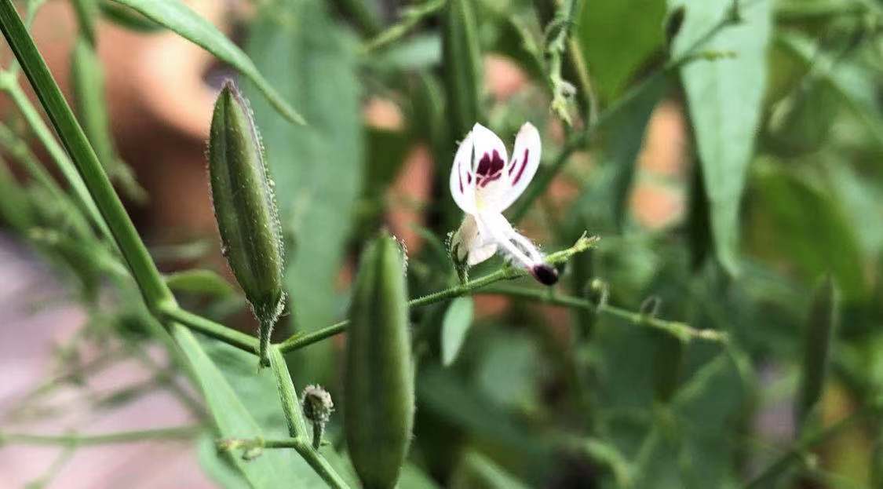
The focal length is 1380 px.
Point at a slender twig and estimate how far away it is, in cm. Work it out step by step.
Pixel: (443, 294)
Endpoints: (279, 347), (597, 241)
Apparent size = sqrt((597 - 279)**2 + (347 - 241)**2) = 335 px
Real size ~ 2.6 cm
Depth = focal length * real size / apparent size = 1380 * 2.6 / 335 = 10.7 cm
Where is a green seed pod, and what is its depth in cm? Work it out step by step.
Pixel: (246, 211)
Endpoints: (224, 84), (267, 365)
Apparent size = sqrt((267 - 224)**2 + (365 - 84)**2) = 284 px
Real size ~ 2.1 cm
Depth = focal length * real size / apparent size = 1380 * 2.1 / 284 = 10.2 cm
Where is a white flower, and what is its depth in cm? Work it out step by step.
Pixel: (494, 197)
Endpoints: (484, 126), (509, 257)
Apparent size = sqrt((509 - 484)**2 + (257 - 126)**2) = 133 px
Real size ~ 1.0 cm
Depth = focal length * real size / apparent size = 1380 * 1.0 / 133 = 10.4 cm
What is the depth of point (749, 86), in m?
0.14
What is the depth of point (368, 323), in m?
0.09
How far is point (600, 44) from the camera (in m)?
0.15
